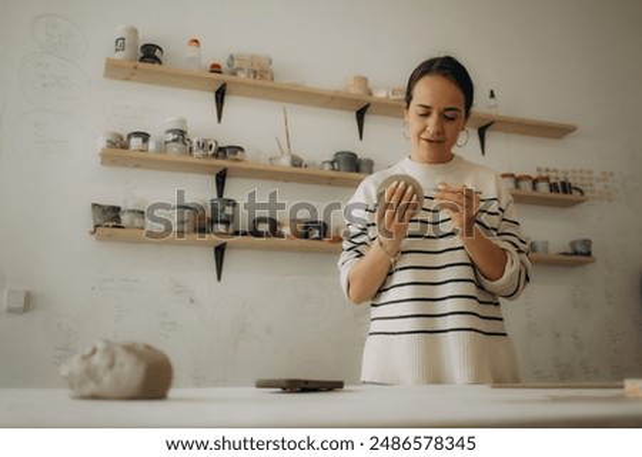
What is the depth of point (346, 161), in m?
2.40
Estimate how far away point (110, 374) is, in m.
0.53
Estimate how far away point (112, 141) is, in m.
2.15
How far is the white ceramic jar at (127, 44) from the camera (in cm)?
224.4
